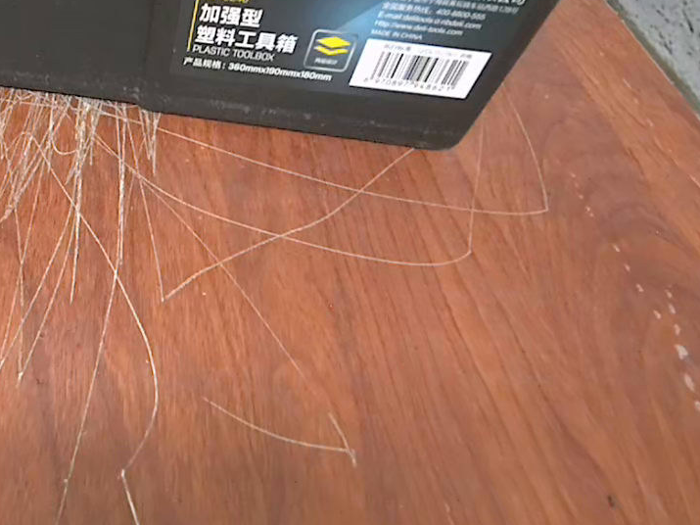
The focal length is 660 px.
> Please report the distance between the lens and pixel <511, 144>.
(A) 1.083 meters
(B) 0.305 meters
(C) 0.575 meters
(B) 0.305 meters
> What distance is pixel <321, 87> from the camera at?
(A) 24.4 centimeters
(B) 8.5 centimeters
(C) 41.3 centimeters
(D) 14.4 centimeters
(A) 24.4 centimeters
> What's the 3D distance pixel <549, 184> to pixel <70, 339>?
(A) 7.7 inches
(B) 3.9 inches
(A) 7.7 inches
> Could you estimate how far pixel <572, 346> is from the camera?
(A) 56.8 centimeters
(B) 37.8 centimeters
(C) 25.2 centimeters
(C) 25.2 centimeters
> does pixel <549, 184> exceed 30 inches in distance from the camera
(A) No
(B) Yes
(A) No
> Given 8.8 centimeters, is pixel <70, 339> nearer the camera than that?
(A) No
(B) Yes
(A) No
